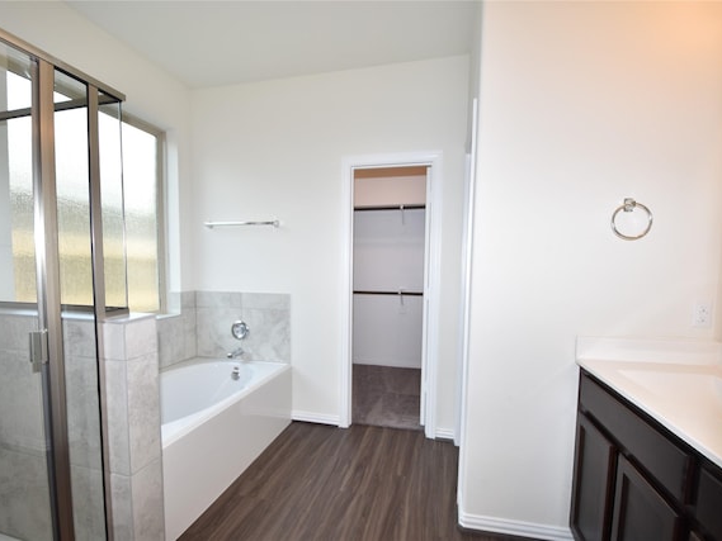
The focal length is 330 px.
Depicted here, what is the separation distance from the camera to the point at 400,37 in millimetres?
2106

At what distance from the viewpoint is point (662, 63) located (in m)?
1.37

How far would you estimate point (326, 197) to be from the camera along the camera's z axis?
2545mm

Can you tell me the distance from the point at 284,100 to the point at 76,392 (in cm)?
232

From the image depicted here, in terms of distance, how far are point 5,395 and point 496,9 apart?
2673 mm

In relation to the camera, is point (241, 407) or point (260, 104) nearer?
point (241, 407)

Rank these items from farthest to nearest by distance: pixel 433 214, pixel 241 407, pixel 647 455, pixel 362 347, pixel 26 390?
1. pixel 362 347
2. pixel 433 214
3. pixel 241 407
4. pixel 26 390
5. pixel 647 455

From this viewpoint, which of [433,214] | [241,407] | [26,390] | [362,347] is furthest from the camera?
[362,347]

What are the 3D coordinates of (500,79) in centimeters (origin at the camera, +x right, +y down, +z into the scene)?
(60, -83, 145)

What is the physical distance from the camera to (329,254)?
2560 millimetres

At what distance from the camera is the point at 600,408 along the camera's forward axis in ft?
4.17

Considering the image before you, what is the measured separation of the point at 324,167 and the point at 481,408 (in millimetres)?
1948

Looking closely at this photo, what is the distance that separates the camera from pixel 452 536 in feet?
5.18

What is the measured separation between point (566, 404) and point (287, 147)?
2440 mm

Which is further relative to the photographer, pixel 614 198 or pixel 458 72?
pixel 458 72

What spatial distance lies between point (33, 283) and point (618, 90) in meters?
2.50

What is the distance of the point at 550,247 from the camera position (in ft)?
4.81

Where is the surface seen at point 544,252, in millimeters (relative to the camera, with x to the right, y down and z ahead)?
(808, -79, 1470)

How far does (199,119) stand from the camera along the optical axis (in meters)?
2.74

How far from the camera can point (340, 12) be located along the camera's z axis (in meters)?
1.89

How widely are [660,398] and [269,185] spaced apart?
2548 mm

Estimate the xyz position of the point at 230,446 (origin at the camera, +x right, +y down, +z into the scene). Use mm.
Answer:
(-768, 1031, 1891)
